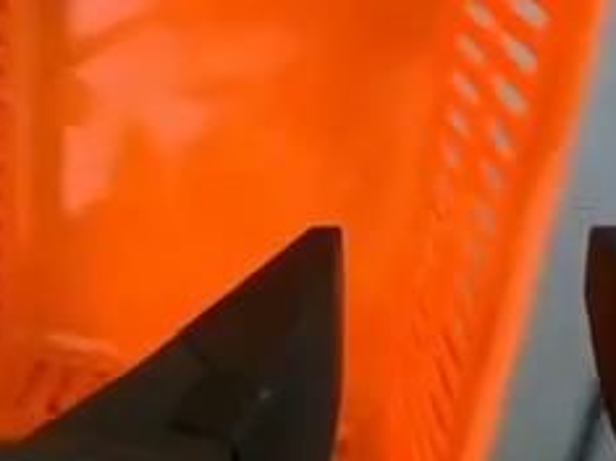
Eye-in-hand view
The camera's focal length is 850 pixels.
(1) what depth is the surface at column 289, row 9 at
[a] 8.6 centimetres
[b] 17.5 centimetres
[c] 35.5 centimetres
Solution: b
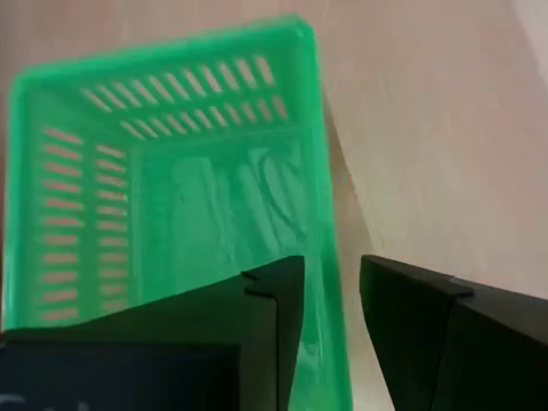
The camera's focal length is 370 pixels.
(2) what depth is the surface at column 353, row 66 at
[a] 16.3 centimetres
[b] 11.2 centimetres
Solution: a
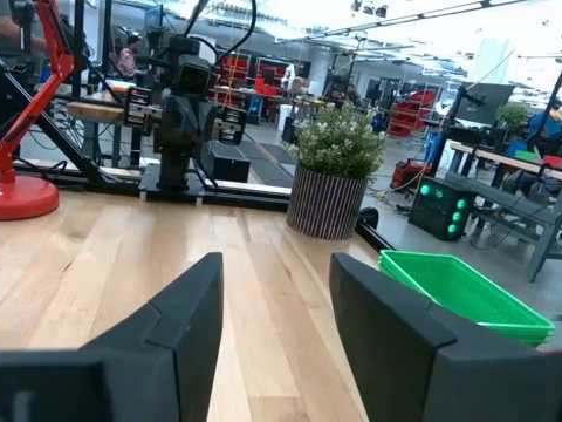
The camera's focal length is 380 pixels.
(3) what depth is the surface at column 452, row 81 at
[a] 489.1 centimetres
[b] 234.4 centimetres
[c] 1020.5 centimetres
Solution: a
